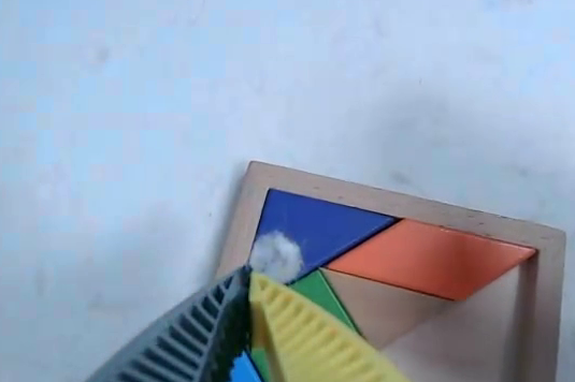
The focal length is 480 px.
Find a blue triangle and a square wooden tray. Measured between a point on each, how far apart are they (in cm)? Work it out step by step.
Blue triangle: pixel (326, 228), depth ≈ 17.7 cm
Square wooden tray: pixel (482, 360), depth ≈ 16.9 cm
Gap across the image ≈ 7.0 cm
Depth gap = 17.7 − 16.9 = 0.8 cm
Total distance = √(gap across the image² + depth gap²) = √(7.0² + 0.8²) = 7.0 cm
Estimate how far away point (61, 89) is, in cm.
20.4
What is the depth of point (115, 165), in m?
0.193
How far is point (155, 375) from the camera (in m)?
0.089
